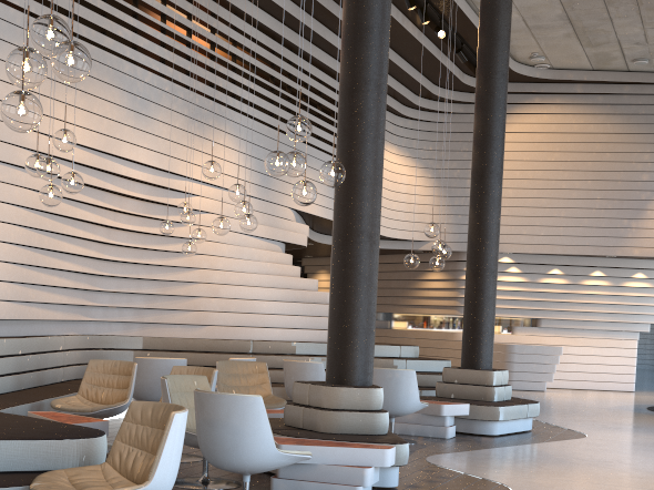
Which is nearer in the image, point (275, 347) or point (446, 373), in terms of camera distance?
point (446, 373)

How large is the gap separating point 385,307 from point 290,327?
8.91m

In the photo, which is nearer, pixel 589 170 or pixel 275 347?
pixel 275 347

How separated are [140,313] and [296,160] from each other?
20.6 ft

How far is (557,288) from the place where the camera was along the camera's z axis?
794 inches

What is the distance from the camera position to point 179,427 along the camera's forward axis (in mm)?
4432

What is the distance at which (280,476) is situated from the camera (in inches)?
255

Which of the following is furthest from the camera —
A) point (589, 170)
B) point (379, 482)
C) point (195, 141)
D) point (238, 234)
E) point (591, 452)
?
point (589, 170)

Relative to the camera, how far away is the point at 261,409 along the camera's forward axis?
18.3ft

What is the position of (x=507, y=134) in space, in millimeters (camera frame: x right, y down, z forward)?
(3513, -2122, 19734)

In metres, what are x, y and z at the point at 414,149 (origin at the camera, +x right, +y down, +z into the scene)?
(1.71, -1.86, 19.78)

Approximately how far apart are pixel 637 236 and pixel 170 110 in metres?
10.9

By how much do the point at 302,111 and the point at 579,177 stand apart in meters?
6.75

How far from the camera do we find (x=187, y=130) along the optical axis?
12.0m

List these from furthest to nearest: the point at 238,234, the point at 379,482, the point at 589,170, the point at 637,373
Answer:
the point at 637,373
the point at 589,170
the point at 238,234
the point at 379,482

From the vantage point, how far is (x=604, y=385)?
20540 millimetres

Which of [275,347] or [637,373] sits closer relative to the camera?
[275,347]

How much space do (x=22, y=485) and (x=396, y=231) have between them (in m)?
15.3

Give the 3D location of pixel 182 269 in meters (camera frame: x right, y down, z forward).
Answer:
(-1.82, 0.31, 12.31)

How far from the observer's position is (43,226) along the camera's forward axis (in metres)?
9.68

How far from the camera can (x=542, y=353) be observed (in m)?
19.4

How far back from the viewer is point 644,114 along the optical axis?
19360mm

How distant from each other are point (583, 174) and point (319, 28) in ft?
23.2
